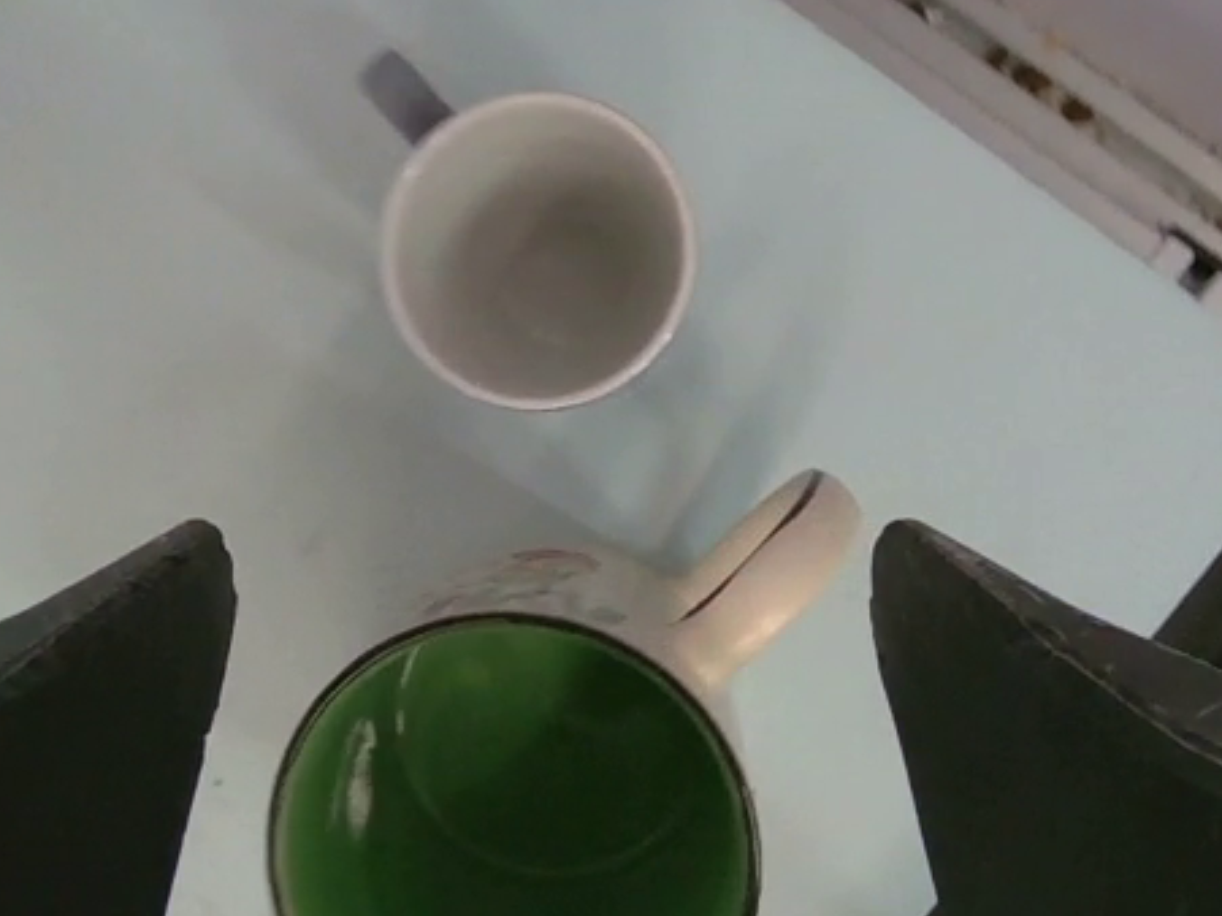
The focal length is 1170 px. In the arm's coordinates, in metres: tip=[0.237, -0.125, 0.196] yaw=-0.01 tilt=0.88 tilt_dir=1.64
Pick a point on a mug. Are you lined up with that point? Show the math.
Mug: pixel (545, 245)
Where the gripper would land, going straight down: (623, 464)
Offset right in the picture ≈ -0.021 m
Offset up in the picture ≈ 0.063 m
Picture right, in the arm's axes = (cos(yaw), sin(yaw)) = (cos(-0.01), sin(-0.01)) = (1.000, -0.010)
Picture up, in the arm's axes = (-sin(yaw), cos(yaw)) = (0.010, 1.000)
Move = offset right * picture right + offset up * picture up = -0.021 * (1.000, -0.010) + 0.063 * (0.010, 1.000) = (-0.020, 0.063) m
Goal = tip + move = (0.237, -0.125) + (-0.020, 0.063) = (0.217, -0.062) m
Distance to move = sqrt((-0.020)^2 + 0.063^2) = 0.066 m
Lined up (within 0.02 m)? 0.066 >= 0.02, so no
